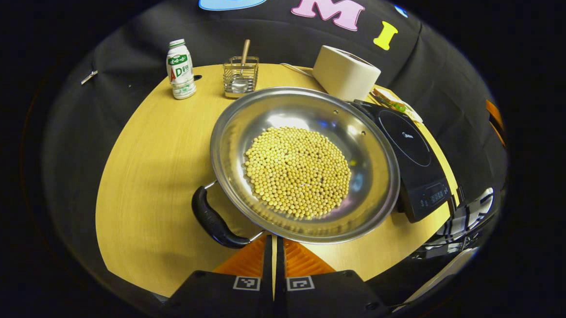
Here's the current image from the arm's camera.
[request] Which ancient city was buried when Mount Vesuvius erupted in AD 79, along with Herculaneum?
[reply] Pompeii
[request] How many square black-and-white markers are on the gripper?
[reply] There are two square markers on the gripper.
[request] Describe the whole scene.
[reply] A shiny metal pan with small round yellow beans or beads in it is in front of a gripper with orange fingers, over a light wooden table. Around it are a white and green bottle, a wire basket, a white box-shaped appliance and a black cooktop. Dark fabric surrounds the table, with colourful letters at the top.
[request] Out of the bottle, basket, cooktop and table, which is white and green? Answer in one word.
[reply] Bottle
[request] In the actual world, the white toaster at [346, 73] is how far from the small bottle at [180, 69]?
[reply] 414 millimetres
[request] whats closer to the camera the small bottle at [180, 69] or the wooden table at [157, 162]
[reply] The wooden table
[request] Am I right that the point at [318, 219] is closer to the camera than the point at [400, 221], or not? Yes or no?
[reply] Yes
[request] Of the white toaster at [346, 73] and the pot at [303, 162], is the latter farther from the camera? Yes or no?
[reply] No
